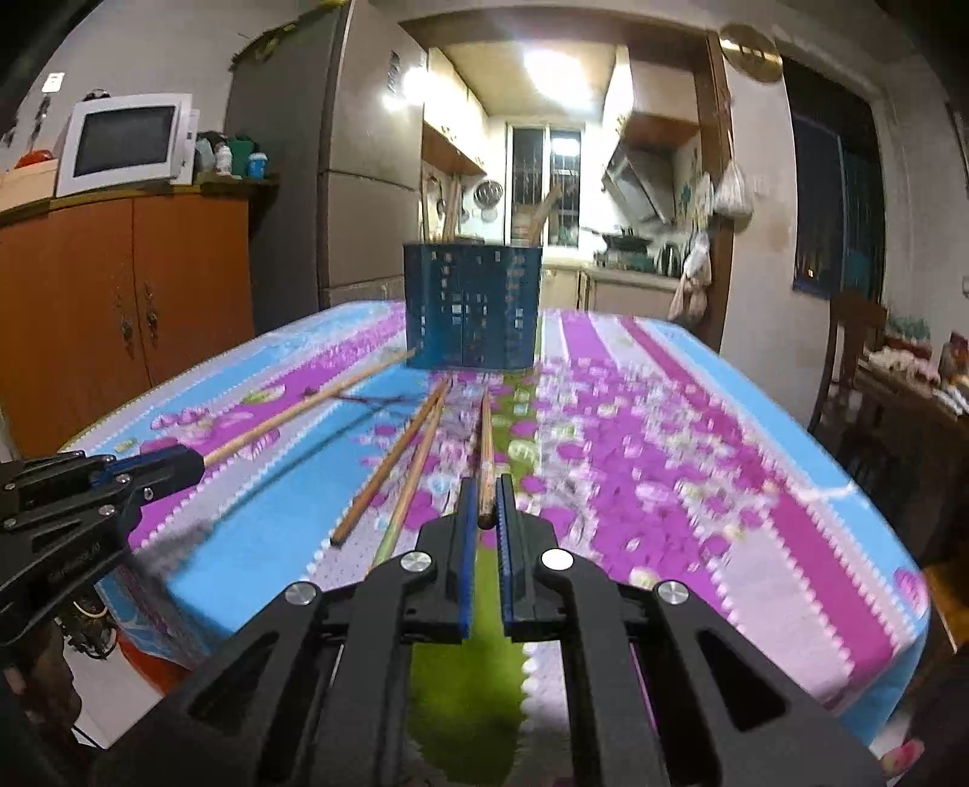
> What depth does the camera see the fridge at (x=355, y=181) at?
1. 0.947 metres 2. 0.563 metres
1. 0.947 metres
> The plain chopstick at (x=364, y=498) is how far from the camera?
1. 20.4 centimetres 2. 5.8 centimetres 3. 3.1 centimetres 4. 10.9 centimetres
1. 20.4 centimetres
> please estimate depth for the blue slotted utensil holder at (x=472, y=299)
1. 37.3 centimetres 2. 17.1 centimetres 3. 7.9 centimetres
1. 37.3 centimetres
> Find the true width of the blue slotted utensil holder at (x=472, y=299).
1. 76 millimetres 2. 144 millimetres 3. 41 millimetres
2. 144 millimetres
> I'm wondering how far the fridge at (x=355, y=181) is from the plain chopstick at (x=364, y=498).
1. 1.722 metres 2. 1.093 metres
2. 1.093 metres
